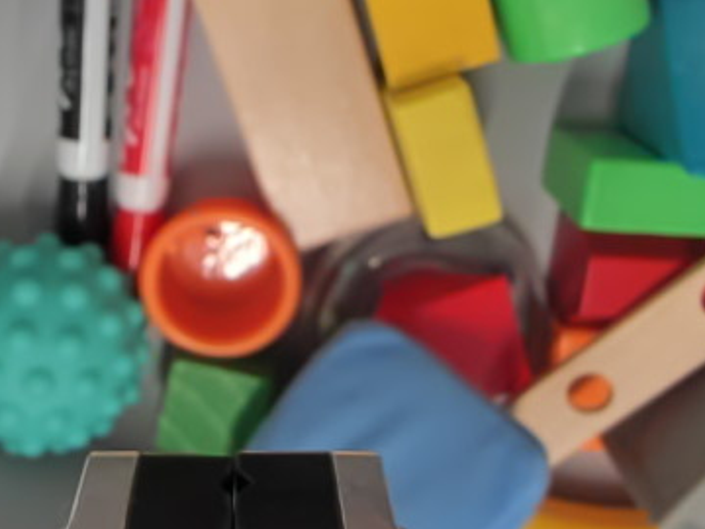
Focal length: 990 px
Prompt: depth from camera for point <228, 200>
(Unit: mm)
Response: 319

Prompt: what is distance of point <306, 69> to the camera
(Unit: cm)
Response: 30.2

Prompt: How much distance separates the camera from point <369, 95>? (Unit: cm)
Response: 30.5

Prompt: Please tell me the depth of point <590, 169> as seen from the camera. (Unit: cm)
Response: 29.8

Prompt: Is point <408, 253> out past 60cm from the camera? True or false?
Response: false

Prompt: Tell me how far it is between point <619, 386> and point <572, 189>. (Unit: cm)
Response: 6.5

